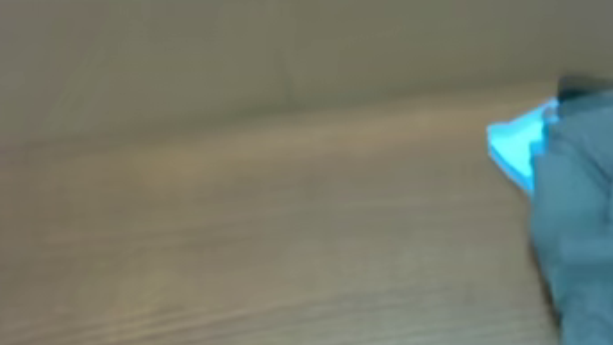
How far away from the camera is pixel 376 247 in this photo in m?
0.529

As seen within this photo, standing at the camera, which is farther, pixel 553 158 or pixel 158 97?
pixel 158 97

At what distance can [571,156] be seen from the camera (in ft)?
1.649

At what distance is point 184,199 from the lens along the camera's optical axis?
2.058ft

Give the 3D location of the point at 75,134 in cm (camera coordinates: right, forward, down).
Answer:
(-28.1, 72.8, -4.5)

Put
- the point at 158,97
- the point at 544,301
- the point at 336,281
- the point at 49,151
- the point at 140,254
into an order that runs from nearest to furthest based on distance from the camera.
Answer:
the point at 544,301 → the point at 336,281 → the point at 140,254 → the point at 158,97 → the point at 49,151

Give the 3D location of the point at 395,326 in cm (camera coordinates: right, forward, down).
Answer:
(7.4, 46.6, 12.6)

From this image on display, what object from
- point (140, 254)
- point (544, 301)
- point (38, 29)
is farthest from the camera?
point (38, 29)

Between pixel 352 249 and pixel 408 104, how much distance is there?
0.694ft

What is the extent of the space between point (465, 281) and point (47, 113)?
0.520m

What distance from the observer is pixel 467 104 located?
64.5cm

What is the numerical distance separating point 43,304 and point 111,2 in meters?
0.306

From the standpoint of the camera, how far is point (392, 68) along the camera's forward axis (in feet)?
2.146

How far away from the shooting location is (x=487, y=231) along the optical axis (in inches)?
20.26

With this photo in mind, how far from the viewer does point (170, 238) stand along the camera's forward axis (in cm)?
58.9

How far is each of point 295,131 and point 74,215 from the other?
261mm

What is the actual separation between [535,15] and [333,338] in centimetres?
39.3

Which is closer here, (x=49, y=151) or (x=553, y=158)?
(x=553, y=158)

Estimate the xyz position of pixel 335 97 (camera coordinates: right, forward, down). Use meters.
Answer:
(0.034, 0.683, -0.086)

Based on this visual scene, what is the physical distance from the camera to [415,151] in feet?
1.999

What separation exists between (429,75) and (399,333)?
31.8 centimetres

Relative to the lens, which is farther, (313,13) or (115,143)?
(115,143)

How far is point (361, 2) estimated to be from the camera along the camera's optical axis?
60.2 centimetres
